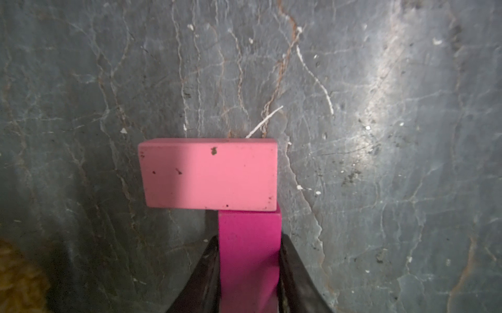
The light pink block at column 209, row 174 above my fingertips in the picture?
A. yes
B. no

A

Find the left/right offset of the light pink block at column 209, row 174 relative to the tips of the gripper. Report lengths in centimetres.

1.7 centimetres left.

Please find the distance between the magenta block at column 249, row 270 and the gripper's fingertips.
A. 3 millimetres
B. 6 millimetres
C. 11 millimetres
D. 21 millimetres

D

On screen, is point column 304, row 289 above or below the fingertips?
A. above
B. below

B

